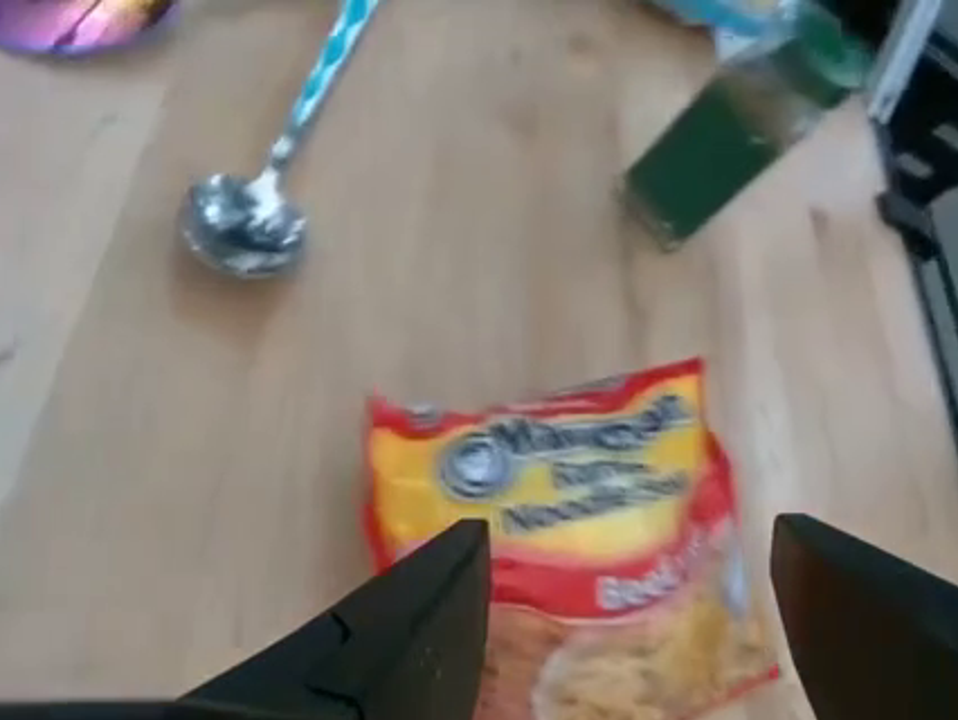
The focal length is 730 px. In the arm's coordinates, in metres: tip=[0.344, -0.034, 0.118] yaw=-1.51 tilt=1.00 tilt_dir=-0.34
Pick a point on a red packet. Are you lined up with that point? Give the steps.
Red packet: at (565, 529)
Going straight down, the gripper lands at: (363, 677)
Error right in the picture: about 0.038 m
Error up in the picture: about 0.036 m
Picture right, in the arm's axes = (cos(yaw), sin(yaw)) = (cos(-1.51), sin(-1.51)) = (0.061, -0.998)
Picture up, in the arm's axes = (-sin(yaw), cos(yaw)) = (0.998, 0.061)
Move = error right * picture right + error up * picture up = 0.038 * (0.061, -0.998) + 0.036 * (0.998, 0.061) = (0.038, -0.036) m
Goal = tip + move = (0.344, -0.034) + (0.038, -0.036) = (0.382, -0.070) m
Length of the move = sqrt(0.038^2 + (-0.036)^2) = 0.052 m
Lined up (within 0.02 m)? 0.052 >= 0.02, so no
